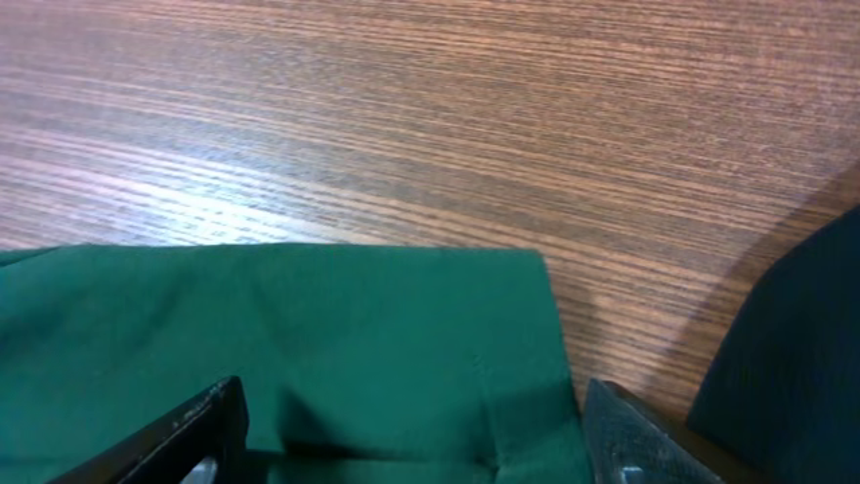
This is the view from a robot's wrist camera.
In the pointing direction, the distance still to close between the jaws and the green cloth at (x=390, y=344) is 2.0cm.
